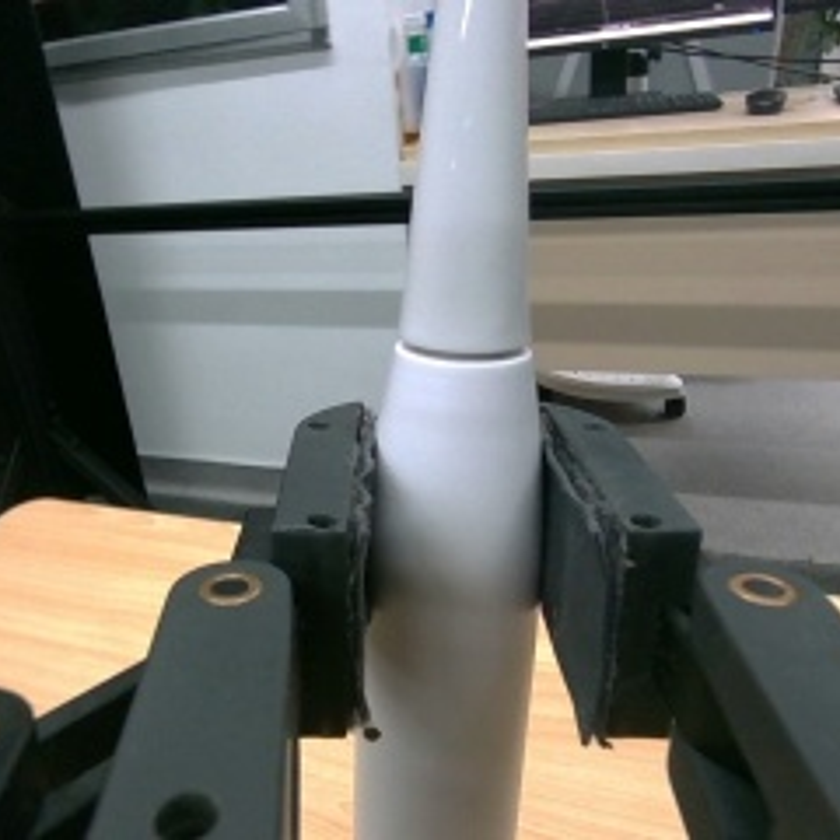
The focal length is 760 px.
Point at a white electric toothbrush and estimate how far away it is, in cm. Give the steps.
Pixel: (449, 642)
Edge pixels: (383, 416), (537, 425)
Size in pixels = √((537 − 383)² + (425 − 416)²) = 154 px
Actual size ≈ 1.9 cm
Distance = focal length × actual size / size in pixels = 760 × 1.9 / 154 = 9.4 cm
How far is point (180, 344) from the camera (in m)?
1.609
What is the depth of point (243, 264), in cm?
147.7
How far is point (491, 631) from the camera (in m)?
0.095
